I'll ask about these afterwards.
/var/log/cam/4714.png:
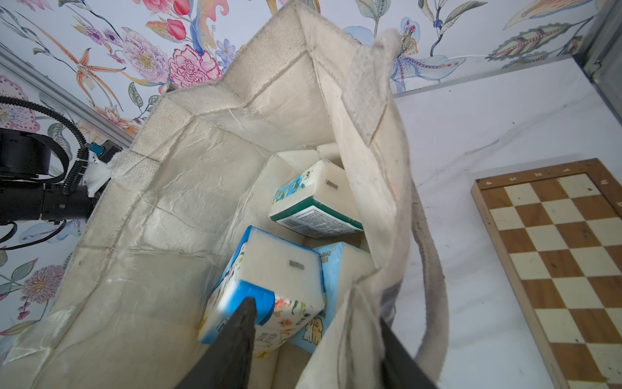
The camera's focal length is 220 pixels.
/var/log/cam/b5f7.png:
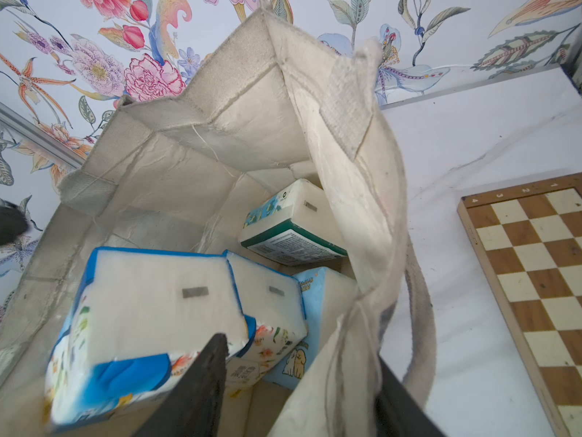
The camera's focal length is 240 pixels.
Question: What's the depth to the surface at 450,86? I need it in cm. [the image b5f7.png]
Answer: 45.9

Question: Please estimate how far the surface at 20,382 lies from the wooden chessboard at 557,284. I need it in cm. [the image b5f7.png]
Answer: 46.7

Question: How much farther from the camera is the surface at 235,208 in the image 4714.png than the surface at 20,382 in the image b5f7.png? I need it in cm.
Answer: 12.6

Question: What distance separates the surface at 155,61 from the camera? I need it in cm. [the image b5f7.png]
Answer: 47.8

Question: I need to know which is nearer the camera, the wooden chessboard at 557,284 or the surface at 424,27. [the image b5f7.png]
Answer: wooden chessboard at 557,284

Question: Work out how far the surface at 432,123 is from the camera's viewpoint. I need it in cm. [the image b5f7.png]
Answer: 41.2

